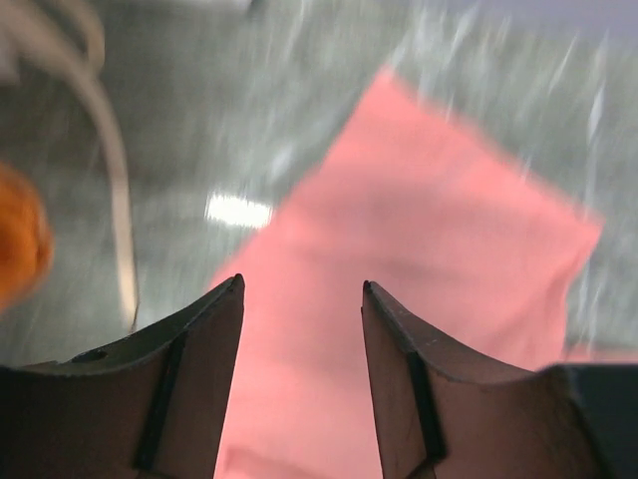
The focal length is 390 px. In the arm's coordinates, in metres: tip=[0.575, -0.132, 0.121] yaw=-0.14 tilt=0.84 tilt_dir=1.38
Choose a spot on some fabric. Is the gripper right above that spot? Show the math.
Fabric: pixel (415, 207)
Spot straight below the gripper: (300, 263)
Gap right in the image: about 0.074 m
Gap up in the image: about 0.037 m
Image right, in the arm's axes = (cos(yaw), sin(yaw)) = (cos(-0.14), sin(-0.14)) = (0.990, -0.140)
Image up, in the arm's axes = (-sin(yaw), cos(yaw)) = (0.140, 0.990)
Move = gap right * image right + gap up * image up = 0.074 * (0.990, -0.140) + 0.037 * (0.140, 0.990) = (0.078, 0.026) m
Target = tip + move = (0.575, -0.132) + (0.078, 0.026) = (0.653, -0.106) m
Length of the move = sqrt(0.078^2 + 0.026^2) = 0.082 m
Lined up (within 0.02 m)? 0.082 >= 0.02, so no
